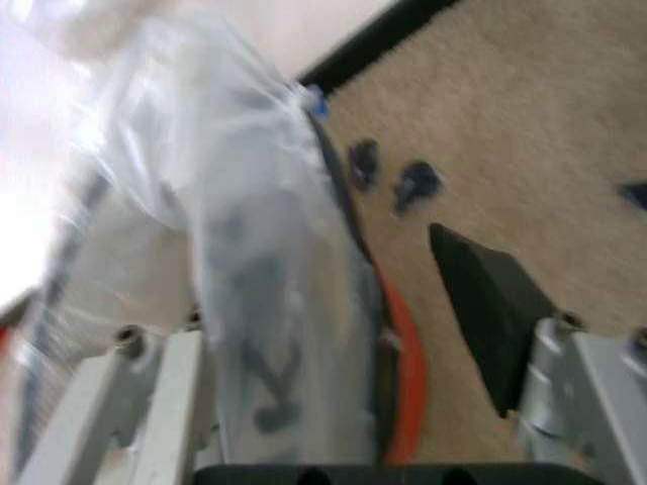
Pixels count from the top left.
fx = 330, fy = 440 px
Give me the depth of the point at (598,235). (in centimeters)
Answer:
30.0 cm.
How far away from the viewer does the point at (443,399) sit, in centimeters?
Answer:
33.1 cm.
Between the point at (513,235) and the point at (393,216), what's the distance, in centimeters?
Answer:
13.2 cm.
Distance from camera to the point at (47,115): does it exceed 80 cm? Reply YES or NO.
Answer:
NO.
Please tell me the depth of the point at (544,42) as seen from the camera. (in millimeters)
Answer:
363 mm.
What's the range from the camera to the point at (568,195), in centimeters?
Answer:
31.8 cm.
